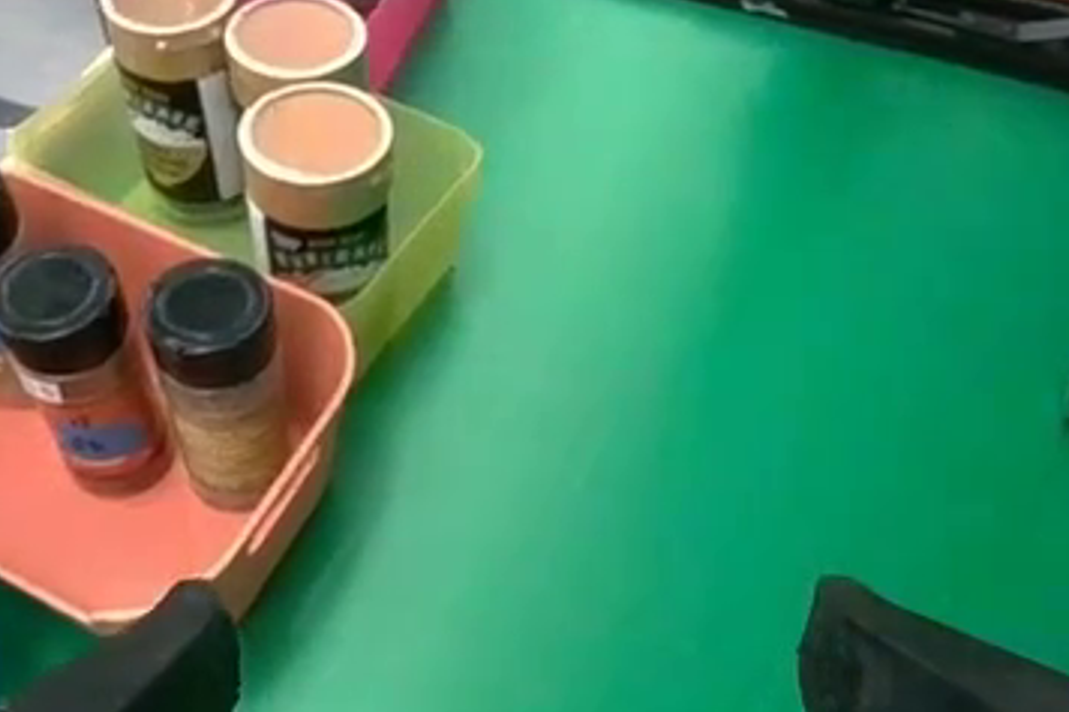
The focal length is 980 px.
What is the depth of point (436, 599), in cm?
39.5
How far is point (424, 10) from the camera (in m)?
0.586
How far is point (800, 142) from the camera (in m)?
0.552
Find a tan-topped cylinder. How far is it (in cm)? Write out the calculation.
Location: (313, 133)
Opposite edges: (250, 192), (388, 192)
Size in pixels = 388 - 250 = 138 px
Physical size ≈ 5.2 cm
Depth = focal length × physical size / size in pixels = 980 × 5.2 / 138 = 36.9 cm
